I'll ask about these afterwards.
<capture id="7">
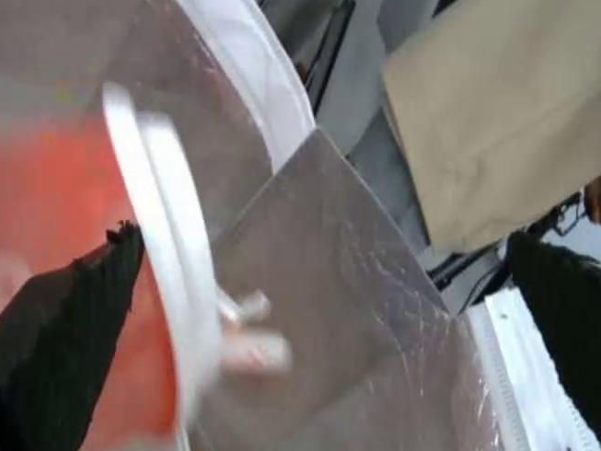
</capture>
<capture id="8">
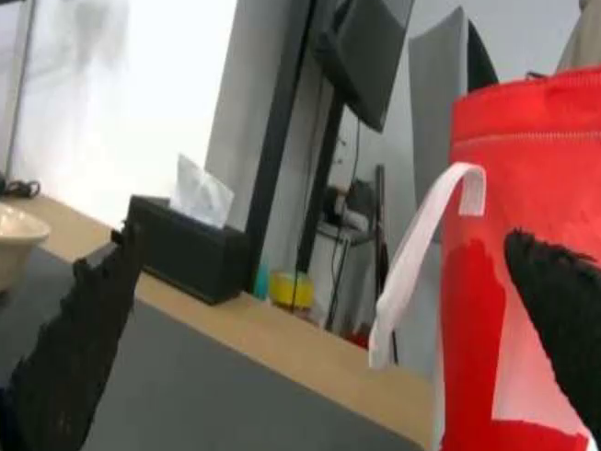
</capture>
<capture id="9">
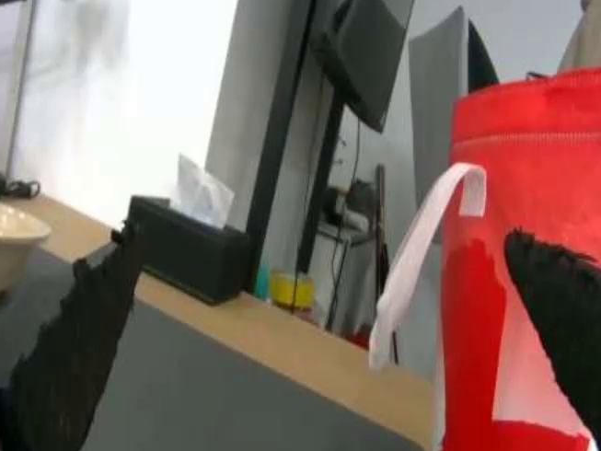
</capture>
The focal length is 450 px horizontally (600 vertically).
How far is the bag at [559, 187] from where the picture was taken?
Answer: 22.8 cm.
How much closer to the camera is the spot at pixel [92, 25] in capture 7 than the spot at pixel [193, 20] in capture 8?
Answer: 73.1 cm.
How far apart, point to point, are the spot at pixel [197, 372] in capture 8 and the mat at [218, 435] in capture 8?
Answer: 10.9 cm.
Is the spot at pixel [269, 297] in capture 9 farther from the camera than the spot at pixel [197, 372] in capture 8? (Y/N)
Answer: Y.
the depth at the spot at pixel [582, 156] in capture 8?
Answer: 22.1 cm.
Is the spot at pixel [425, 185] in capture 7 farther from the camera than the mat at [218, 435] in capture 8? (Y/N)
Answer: Y.
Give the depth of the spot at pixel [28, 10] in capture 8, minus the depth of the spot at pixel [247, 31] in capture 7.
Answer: 84.8 cm.
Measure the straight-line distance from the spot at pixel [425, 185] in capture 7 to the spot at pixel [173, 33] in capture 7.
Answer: 65.7 cm.
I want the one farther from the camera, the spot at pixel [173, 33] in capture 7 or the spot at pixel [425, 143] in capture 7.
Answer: The spot at pixel [425, 143] in capture 7.
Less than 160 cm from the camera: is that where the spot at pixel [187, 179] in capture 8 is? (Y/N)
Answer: Y.
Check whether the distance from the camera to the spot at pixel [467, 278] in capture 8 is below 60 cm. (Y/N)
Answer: Y.
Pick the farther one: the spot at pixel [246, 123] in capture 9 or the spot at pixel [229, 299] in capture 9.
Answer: The spot at pixel [246, 123] in capture 9.
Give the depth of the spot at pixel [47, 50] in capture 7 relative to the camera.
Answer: 24.4 cm.
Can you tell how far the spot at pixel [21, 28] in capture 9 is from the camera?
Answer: 107.8 cm.
